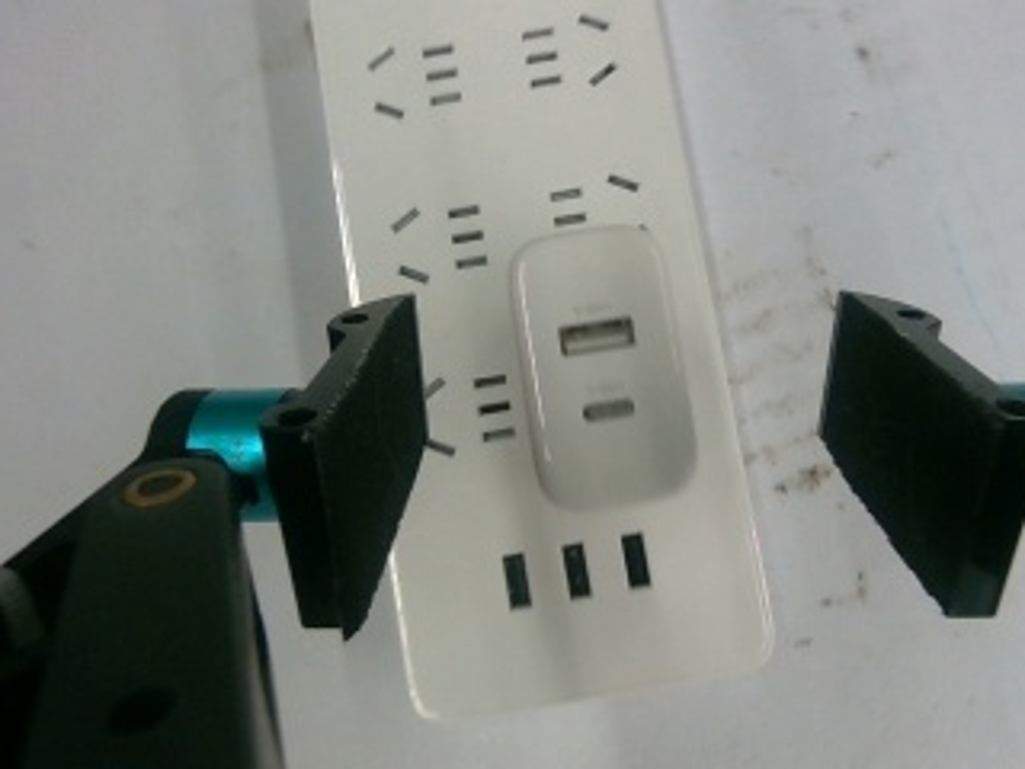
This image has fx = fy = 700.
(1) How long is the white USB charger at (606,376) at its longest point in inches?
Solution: close to 2.6 inches
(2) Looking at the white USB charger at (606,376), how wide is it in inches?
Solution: It's about 1.4 inches across.
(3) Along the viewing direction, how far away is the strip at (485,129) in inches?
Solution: The camera is 6.8 inches from the strip at (485,129).
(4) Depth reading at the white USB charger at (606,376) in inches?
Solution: It's about 6.5 inches away.
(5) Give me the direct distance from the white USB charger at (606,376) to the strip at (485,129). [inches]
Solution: It's about 2.7 inches.
